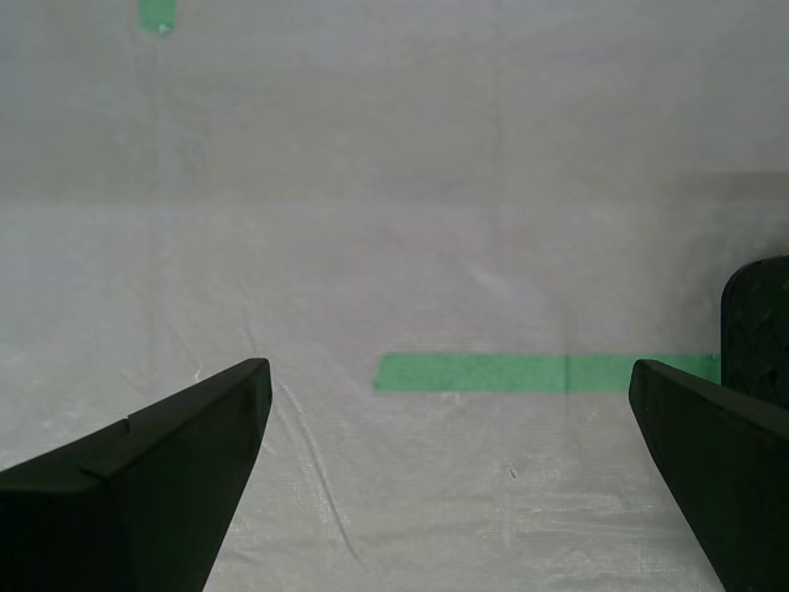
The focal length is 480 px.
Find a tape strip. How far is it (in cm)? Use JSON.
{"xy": [403, 373], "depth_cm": 24.1}
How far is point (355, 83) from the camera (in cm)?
24.3
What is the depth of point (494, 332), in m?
0.241
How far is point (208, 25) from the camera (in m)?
0.243
